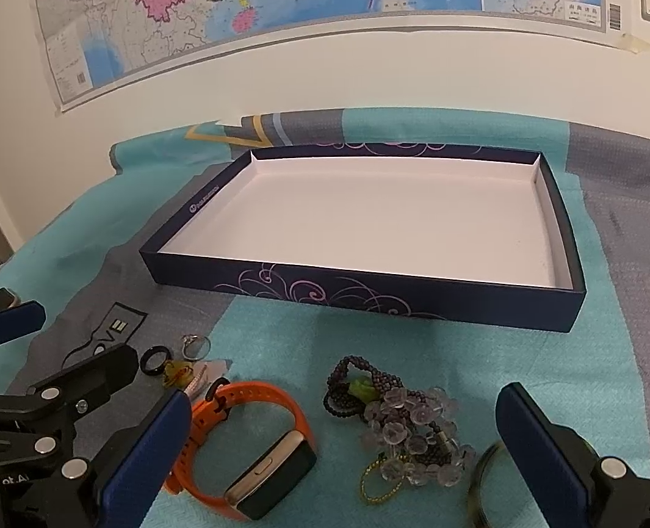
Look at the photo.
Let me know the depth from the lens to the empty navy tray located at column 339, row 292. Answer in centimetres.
21.3 centimetres
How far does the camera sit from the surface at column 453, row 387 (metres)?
0.167 metres
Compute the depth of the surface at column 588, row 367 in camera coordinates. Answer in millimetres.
154 millimetres
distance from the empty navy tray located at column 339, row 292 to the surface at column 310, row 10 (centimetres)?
34.0 centimetres
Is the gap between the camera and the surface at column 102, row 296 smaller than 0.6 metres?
Yep
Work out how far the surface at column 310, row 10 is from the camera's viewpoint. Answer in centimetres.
35.8 centimetres
